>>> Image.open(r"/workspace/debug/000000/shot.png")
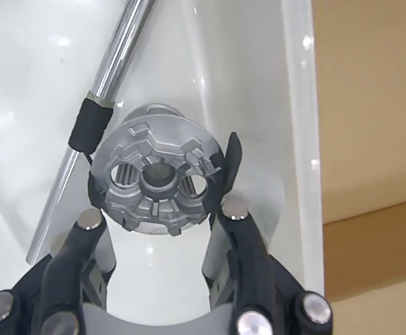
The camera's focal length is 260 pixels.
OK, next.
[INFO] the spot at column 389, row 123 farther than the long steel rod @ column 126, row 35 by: 7 centimeters
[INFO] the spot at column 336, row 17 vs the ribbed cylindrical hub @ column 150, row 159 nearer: the ribbed cylindrical hub @ column 150, row 159
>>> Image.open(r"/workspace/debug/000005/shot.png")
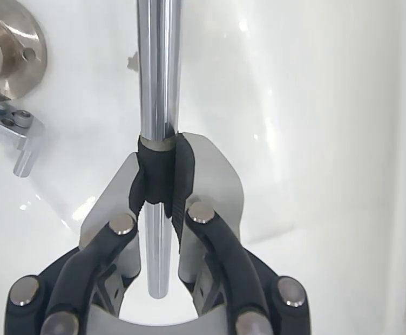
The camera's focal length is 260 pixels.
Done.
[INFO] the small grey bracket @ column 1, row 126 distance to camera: 14 centimeters
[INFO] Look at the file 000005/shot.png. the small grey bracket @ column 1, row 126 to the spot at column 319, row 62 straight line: 20 centimeters
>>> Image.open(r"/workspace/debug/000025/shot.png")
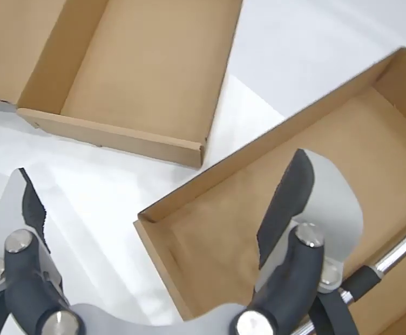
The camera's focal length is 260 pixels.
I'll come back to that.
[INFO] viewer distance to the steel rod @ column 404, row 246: 26 centimeters
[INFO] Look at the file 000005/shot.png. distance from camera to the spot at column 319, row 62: 16 centimeters
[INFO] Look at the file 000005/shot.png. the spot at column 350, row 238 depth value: 26 centimeters
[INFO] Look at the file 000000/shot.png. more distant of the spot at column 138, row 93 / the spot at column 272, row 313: the spot at column 138, row 93
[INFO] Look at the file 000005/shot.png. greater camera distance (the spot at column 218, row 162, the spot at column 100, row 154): the spot at column 100, row 154
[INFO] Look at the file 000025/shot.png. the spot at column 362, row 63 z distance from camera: 86 centimeters
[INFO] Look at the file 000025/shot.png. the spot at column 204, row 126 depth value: 30 centimeters
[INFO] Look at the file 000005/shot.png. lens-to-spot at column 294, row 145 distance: 20 centimeters
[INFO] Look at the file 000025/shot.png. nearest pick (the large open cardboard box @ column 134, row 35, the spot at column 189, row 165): the spot at column 189, row 165
